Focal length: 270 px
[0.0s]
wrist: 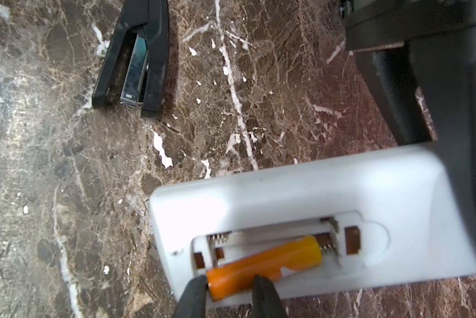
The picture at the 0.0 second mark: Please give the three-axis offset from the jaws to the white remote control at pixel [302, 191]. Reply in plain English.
The displacement from the fingertips to the white remote control at pixel [302, 191] in the end-effector frame is 2.7 cm right, 3.2 cm up and 1.2 cm forward.

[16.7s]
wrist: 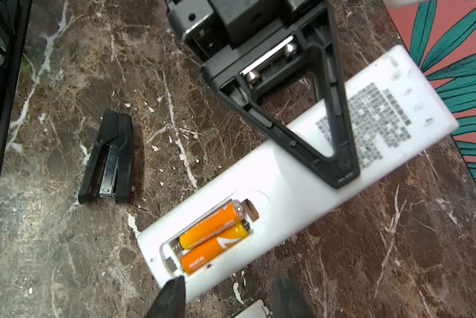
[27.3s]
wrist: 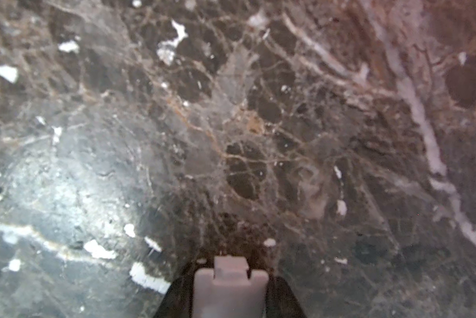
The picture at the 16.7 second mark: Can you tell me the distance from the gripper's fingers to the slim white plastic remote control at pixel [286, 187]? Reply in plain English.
From the end effector fingertips to the slim white plastic remote control at pixel [286, 187] it is 6.5 cm.

